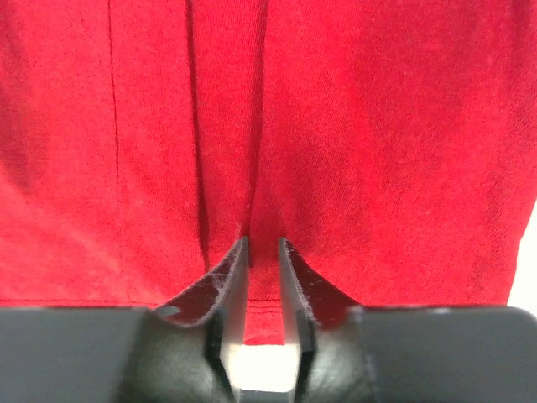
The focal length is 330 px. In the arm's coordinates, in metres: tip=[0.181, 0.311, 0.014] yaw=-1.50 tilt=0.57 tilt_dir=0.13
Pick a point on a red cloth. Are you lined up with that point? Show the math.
Red cloth: at (362, 130)
Going straight down, the gripper lands at: (262, 248)
Error right in the picture ≈ 0.041 m
Error up in the picture ≈ 0.052 m
Picture right, in the arm's axes = (cos(yaw), sin(yaw)) = (cos(-1.50), sin(-1.50)) = (0.071, -0.997)
Picture up, in the arm's axes = (-sin(yaw), cos(yaw)) = (0.997, 0.071)
Move = error right × picture right + error up × picture up = 0.041 × (0.071, -0.997) + 0.052 × (0.997, 0.071) = (0.055, -0.037) m
Target = tip + move = (0.181, 0.311) + (0.055, -0.037) = (0.236, 0.274) m
Distance to move = √(0.055² + (-0.037)²) = 0.066 m
Lined up (within 0.02 m)? 0.066 ≥ 0.02, so no
